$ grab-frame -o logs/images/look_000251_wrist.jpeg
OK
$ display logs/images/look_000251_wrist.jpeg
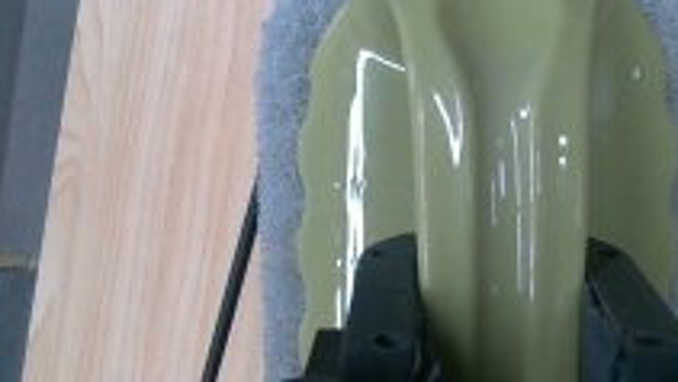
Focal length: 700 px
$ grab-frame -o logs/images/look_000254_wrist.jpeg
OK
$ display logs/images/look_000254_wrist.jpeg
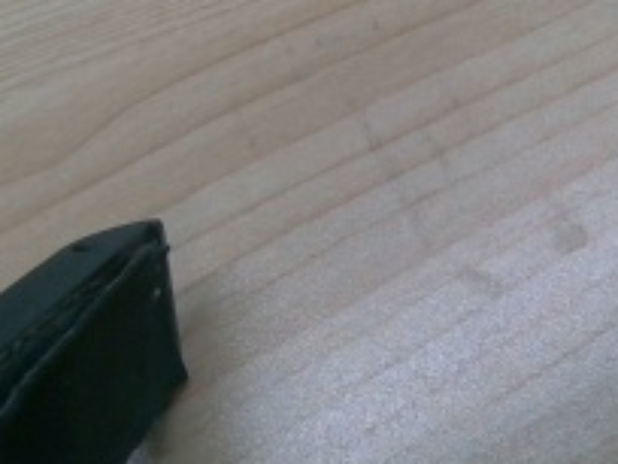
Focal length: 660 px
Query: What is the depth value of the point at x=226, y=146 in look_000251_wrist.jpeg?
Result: The z-distance from the camera to the point at x=226, y=146 in look_000251_wrist.jpeg is 35.1 centimetres.
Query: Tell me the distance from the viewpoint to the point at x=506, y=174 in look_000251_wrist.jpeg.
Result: Relative to the camera, the point at x=506, y=174 in look_000251_wrist.jpeg sits at a depth of 8.5 centimetres.
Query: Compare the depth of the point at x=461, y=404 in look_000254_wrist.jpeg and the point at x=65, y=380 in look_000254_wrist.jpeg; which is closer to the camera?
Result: Between the point at x=461, y=404 in look_000254_wrist.jpeg and the point at x=65, y=380 in look_000254_wrist.jpeg, the lens is nearest to the point at x=65, y=380 in look_000254_wrist.jpeg.
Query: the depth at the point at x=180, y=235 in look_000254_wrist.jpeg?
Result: Relative to the camera, the point at x=180, y=235 in look_000254_wrist.jpeg sits at a depth of 11.1 centimetres.
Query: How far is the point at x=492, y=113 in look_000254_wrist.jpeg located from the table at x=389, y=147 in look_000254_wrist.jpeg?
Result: The point at x=492, y=113 in look_000254_wrist.jpeg and the table at x=389, y=147 in look_000254_wrist.jpeg sit about 1.9 centimetres from each other.
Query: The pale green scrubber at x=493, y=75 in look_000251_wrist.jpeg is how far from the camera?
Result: Seen from the camera, the pale green scrubber at x=493, y=75 in look_000251_wrist.jpeg lies at a depth of 8.7 centimetres.
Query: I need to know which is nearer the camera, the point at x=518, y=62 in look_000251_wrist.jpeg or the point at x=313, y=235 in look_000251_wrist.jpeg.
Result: For the point at x=518, y=62 in look_000251_wrist.jpeg versus the point at x=313, y=235 in look_000251_wrist.jpeg, closer to the camera is the point at x=518, y=62 in look_000251_wrist.jpeg.
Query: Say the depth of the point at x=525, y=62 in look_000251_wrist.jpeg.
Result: From where the picture was taken, the point at x=525, y=62 in look_000251_wrist.jpeg is about 8.6 centimetres away.
